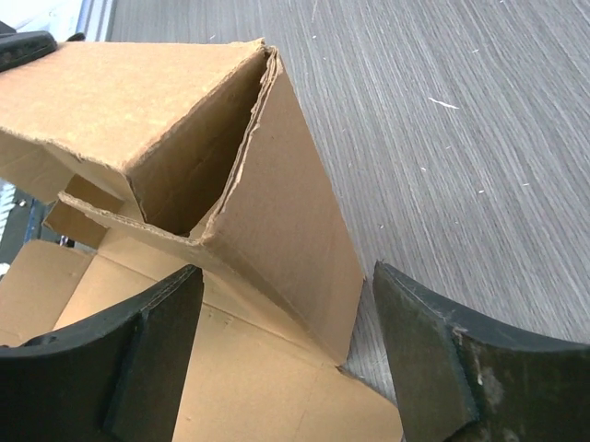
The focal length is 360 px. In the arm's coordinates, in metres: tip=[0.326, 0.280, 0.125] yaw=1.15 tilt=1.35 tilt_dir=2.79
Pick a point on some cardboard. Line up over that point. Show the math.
Cardboard: pixel (189, 133)
Where the gripper would land: (284, 268)
Offset right in the picture ≈ 0.000 m
Offset up in the picture ≈ 0.010 m
Picture right, in the arm's axes = (cos(yaw), sin(yaw)) = (cos(1.15), sin(1.15)) = (0.408, 0.913)
Picture up, in the arm's axes = (-sin(yaw), cos(yaw)) = (-0.913, 0.408)
Move = offset right × picture right + offset up × picture up = 0.000 × (0.408, 0.913) + 0.010 × (-0.913, 0.408) = (-0.009, 0.004) m
Target = tip + move = (0.326, 0.280) + (-0.009, 0.004) = (0.317, 0.284) m
Length of the move = √((-0.009)² + 0.004²) = 0.010 m
Lined up before moving (within 0.02 m)? 0.010 < 0.02, so yes
